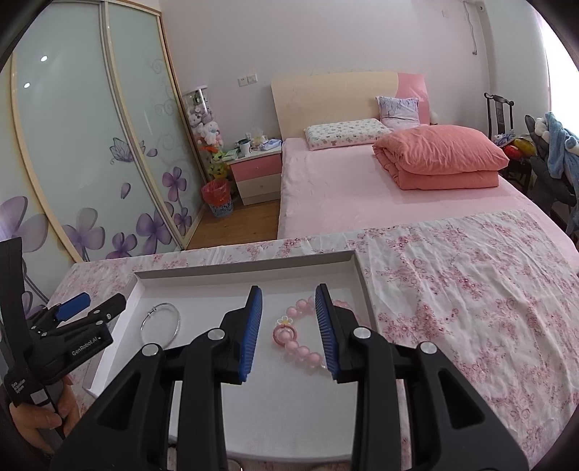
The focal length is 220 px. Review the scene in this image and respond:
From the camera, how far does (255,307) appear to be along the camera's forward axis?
0.103 m

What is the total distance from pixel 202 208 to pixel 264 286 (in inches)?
80.23

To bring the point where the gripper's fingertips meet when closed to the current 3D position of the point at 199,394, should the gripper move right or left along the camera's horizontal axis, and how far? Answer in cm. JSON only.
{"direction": "left", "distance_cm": 2.7}

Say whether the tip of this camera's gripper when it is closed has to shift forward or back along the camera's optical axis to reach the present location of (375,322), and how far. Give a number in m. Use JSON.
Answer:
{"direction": "forward", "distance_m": 0.042}

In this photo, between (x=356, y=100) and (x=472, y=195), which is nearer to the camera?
(x=472, y=195)

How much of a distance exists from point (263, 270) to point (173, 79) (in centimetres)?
226.5

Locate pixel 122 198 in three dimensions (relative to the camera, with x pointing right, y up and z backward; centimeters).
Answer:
(-102.6, 22.7, -108.7)

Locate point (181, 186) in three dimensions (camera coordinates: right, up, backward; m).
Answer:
(-0.936, 0.426, -1.763)

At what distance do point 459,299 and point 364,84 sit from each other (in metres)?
2.054

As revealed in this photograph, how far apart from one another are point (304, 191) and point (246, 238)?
71.7 cm

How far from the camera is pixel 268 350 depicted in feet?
0.663

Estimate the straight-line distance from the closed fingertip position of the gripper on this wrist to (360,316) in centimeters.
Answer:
11.0

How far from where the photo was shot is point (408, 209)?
84.6 centimetres

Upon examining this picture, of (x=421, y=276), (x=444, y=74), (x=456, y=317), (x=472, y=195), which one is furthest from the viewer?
(x=444, y=74)

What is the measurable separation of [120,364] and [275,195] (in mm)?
1862

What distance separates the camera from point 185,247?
5.609 ft

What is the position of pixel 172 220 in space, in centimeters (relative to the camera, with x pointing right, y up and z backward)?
(-90.6, 11.2, -156.9)

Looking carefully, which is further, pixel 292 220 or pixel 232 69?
pixel 232 69

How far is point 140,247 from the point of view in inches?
47.89

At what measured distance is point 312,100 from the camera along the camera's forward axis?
1709 millimetres

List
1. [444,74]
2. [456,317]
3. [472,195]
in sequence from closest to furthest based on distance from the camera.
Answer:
[456,317], [472,195], [444,74]

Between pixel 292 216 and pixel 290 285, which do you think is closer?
pixel 290 285

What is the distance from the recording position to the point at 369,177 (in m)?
1.111

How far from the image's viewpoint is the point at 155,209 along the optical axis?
140.8cm

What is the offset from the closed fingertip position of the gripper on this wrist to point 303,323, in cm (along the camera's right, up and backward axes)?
(1.3, -5.5, -9.1)

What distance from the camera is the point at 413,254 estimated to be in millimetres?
263

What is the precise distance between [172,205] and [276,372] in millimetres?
1734
